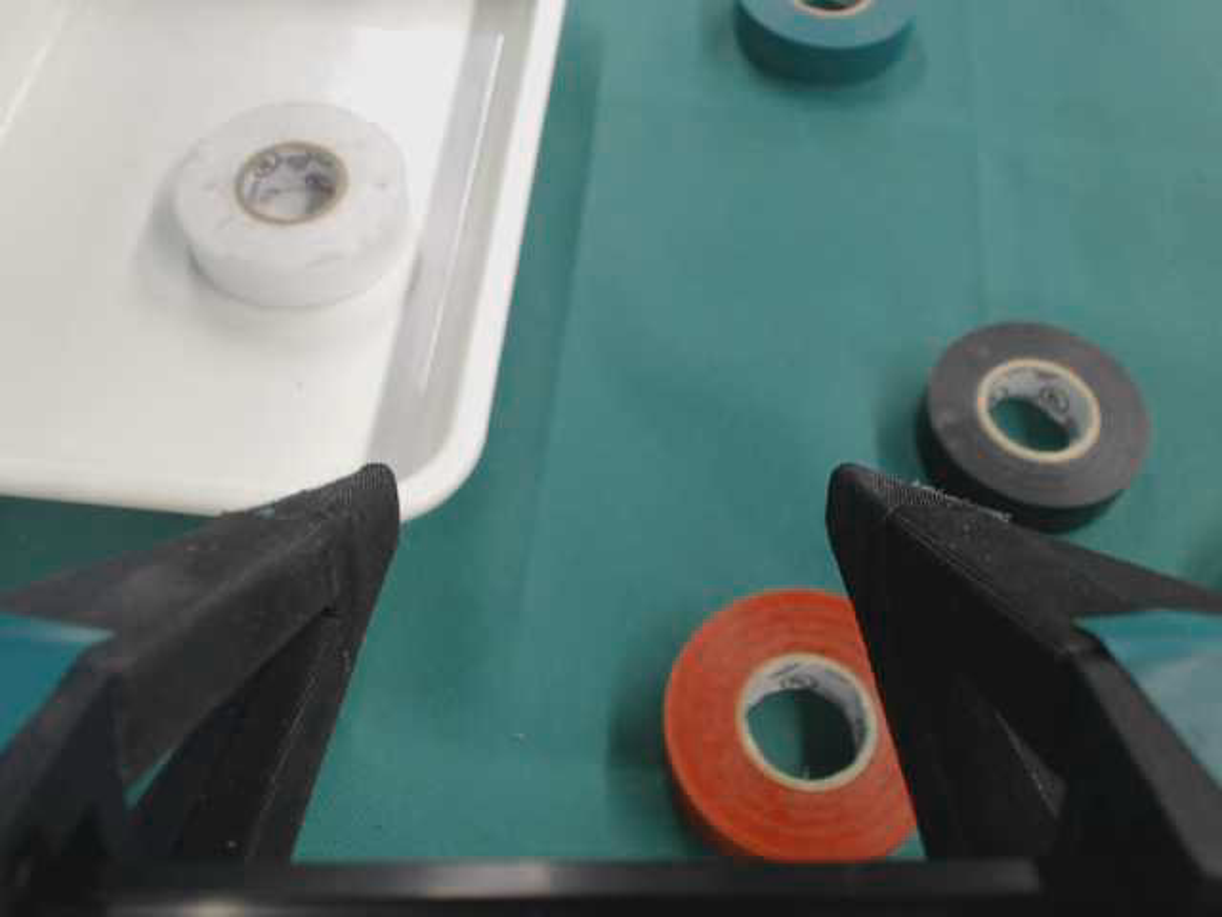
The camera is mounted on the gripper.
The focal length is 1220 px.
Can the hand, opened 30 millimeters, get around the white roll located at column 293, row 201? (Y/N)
N
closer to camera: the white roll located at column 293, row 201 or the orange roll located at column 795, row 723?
the orange roll
